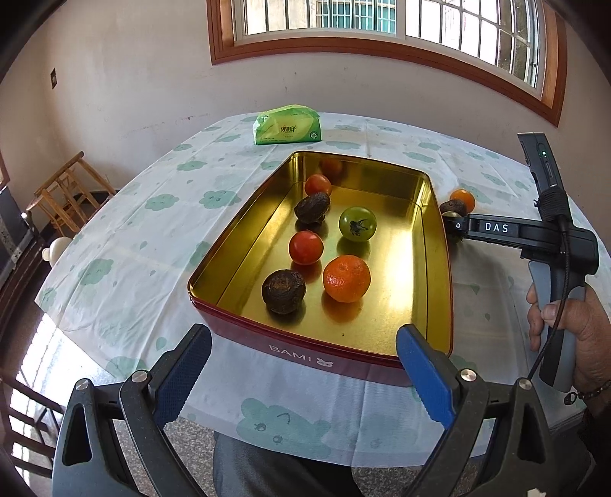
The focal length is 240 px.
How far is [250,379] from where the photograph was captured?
150mm

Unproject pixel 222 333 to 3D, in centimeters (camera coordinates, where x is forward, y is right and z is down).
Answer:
(16.3, -6.1, 5.5)

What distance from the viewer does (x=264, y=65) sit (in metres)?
0.688

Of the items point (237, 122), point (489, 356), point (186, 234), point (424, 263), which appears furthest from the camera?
point (237, 122)

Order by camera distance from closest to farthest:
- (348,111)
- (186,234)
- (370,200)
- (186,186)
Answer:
1. (186,234)
2. (370,200)
3. (186,186)
4. (348,111)

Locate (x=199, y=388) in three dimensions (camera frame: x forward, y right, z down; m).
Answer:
(0.143, -0.078, 0.095)

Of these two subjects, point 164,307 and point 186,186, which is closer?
point 164,307

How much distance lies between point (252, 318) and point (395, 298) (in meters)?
0.122

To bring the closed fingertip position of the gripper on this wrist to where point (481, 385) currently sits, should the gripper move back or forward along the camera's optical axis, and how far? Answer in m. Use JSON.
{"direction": "back", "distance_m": 0.075}

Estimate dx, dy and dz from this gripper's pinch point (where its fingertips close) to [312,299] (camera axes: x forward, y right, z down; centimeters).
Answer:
(6.4, 0.7, -0.2)

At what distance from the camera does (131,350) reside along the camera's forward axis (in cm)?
15.7

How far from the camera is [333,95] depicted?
73.4 centimetres

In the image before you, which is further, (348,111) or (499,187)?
(348,111)

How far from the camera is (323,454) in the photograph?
0.115m

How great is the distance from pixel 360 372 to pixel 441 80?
962 mm

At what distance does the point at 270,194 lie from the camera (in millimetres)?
245

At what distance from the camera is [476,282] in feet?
0.648

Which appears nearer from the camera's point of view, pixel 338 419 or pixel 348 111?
pixel 338 419

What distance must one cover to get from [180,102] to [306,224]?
112.2cm

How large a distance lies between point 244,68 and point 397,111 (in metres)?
0.638

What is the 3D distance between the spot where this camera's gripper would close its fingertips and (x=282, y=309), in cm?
4.7

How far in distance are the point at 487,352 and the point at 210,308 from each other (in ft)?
0.737

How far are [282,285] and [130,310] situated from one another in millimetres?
160

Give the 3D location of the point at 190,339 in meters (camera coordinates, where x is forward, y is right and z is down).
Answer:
(0.090, -0.049, 0.035)

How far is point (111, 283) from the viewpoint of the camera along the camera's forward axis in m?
0.206

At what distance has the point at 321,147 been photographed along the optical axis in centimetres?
41.5

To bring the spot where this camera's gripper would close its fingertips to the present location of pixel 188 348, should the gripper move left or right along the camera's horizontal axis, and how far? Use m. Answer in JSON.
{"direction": "left", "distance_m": 0.048}
